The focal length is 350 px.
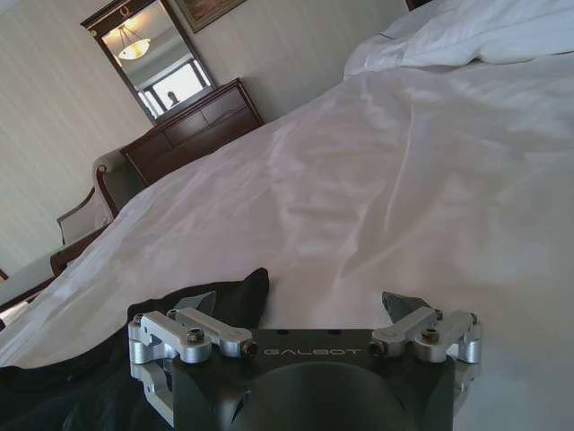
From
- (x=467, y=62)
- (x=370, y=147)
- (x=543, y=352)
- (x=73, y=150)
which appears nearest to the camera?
(x=543, y=352)

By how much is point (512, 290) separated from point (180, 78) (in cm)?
339.8

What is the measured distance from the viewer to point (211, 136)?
291.0 cm

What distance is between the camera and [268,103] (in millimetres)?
3281

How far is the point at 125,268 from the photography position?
23.20 inches

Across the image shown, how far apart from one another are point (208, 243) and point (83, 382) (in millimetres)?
213

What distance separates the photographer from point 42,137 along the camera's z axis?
3306 mm

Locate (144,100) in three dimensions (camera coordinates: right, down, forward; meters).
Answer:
(-1.259, -1.078, 3.184)

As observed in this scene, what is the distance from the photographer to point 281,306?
306 millimetres

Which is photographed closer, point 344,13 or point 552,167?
point 552,167

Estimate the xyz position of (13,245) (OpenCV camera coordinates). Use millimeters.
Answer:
(-2851, 287, 3688)

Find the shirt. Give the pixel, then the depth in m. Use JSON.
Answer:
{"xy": [240, 294], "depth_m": 0.320}

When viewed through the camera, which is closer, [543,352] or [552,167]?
[543,352]

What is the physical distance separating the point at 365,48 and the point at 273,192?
0.98 m

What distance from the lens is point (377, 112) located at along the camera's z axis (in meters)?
0.62

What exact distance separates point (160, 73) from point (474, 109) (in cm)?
321.5

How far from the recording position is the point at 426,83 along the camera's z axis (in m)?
0.64

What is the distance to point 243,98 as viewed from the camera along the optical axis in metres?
2.81
